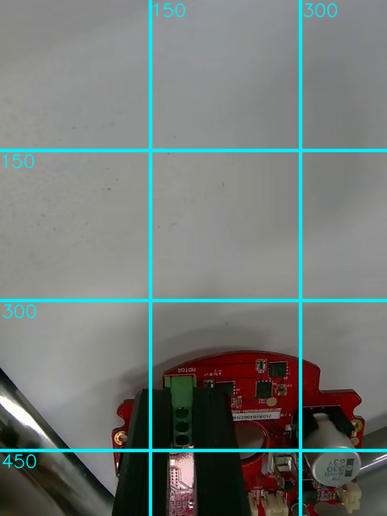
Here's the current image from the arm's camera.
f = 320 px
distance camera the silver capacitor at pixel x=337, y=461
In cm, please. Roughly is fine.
11 centimeters
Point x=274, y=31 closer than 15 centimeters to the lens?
yes
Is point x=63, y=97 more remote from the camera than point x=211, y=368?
no
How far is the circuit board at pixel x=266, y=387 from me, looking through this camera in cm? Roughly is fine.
11 centimeters
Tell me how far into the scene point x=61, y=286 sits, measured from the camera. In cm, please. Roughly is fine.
10 centimeters
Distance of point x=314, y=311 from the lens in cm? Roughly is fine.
12 centimeters
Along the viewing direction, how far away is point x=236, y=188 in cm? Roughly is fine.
9 centimeters
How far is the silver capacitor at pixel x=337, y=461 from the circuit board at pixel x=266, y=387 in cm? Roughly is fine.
3 centimeters
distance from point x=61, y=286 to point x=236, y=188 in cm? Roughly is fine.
6 centimeters
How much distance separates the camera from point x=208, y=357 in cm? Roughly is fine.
11 centimeters
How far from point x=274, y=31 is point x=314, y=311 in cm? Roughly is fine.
9 centimeters
